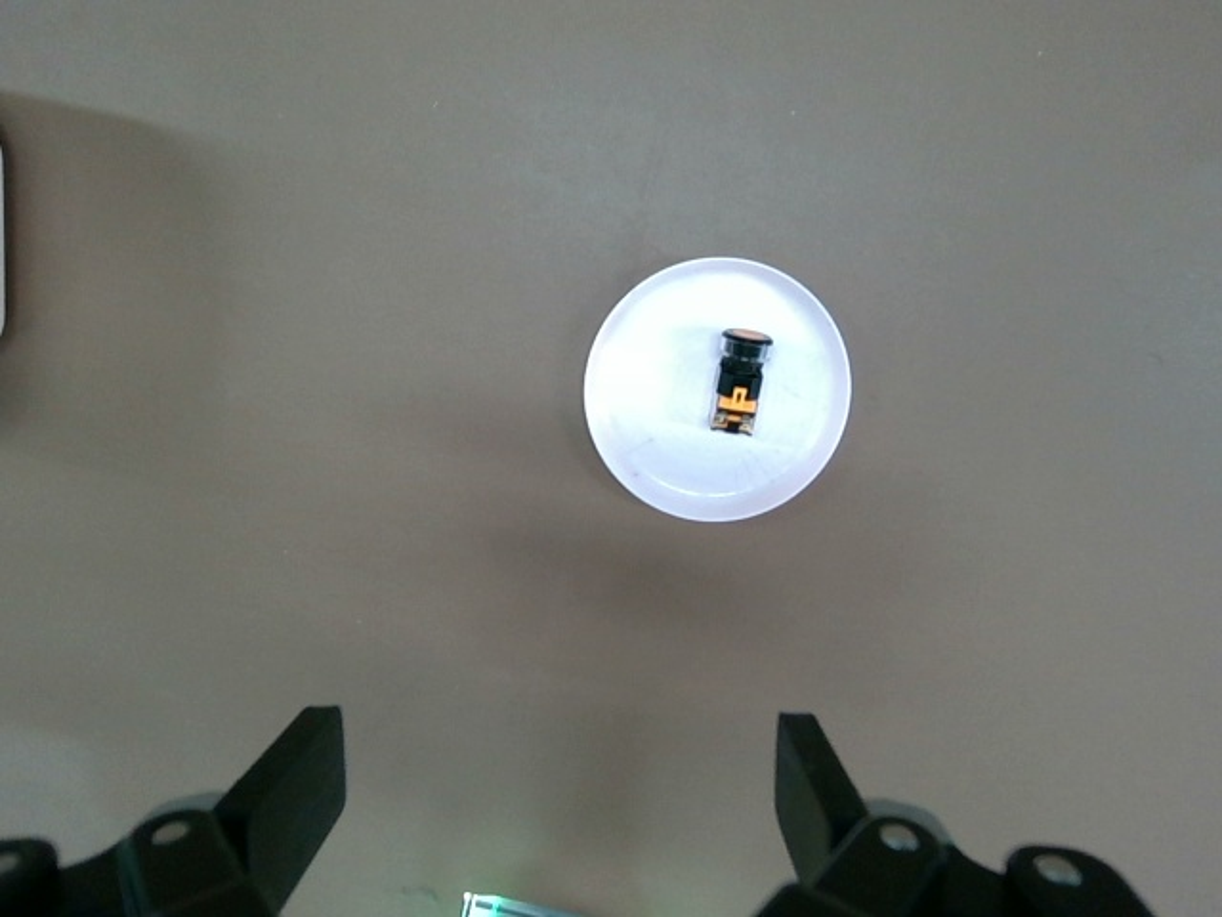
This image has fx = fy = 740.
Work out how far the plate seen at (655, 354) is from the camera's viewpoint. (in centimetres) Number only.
52
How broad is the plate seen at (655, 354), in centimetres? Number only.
19
